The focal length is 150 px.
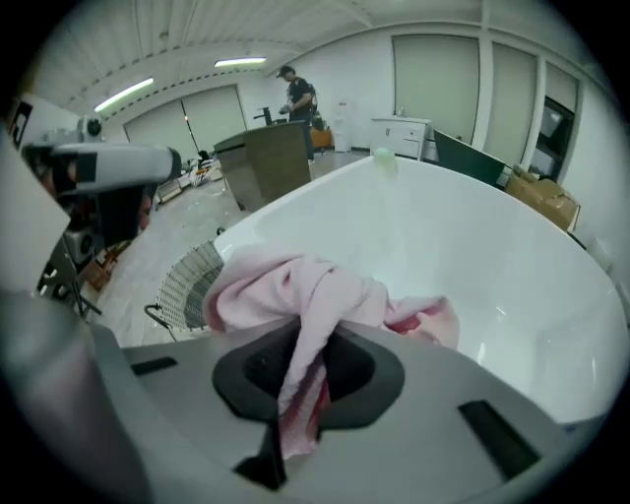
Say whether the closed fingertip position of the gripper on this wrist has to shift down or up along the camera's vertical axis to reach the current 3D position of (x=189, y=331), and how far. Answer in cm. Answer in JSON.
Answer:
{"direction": "down", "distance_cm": 17.8}

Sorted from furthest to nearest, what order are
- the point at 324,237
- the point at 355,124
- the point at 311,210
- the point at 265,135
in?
the point at 355,124 → the point at 265,135 → the point at 324,237 → the point at 311,210

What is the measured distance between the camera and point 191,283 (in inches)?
22.56

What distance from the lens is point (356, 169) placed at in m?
0.49

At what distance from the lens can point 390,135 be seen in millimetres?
2119

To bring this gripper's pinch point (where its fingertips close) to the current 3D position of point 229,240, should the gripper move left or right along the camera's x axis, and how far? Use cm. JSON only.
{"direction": "left", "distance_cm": 15.4}

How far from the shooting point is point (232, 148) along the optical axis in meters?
0.89

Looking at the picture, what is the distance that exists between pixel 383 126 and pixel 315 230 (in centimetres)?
296.8

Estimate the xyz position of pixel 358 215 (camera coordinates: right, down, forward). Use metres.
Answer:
(0.169, -0.123, 0.548)

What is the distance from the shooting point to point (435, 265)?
1.972ft

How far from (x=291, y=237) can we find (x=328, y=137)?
417.4 centimetres

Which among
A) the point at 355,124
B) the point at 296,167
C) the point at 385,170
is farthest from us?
the point at 355,124

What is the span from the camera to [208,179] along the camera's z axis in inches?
128.21

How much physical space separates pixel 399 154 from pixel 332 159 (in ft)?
4.20

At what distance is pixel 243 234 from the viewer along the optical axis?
27.1cm

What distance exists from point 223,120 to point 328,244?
5.62 m

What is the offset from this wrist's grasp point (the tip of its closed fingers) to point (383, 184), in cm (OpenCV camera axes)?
(31.7, -33.5, 49.9)

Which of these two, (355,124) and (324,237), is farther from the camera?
(355,124)

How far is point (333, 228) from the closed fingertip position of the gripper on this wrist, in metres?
0.39

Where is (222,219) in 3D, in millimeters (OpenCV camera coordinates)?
(-1071, -331, 1572)

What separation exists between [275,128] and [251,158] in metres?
0.26

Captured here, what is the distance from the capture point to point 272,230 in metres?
0.33

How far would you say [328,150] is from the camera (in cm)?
351.9

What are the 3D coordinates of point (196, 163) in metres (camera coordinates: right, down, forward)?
(-3.431, -2.427, 3.318)

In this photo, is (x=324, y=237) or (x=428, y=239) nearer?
(x=324, y=237)

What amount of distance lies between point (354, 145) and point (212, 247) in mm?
3812

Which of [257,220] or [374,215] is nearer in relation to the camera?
[257,220]
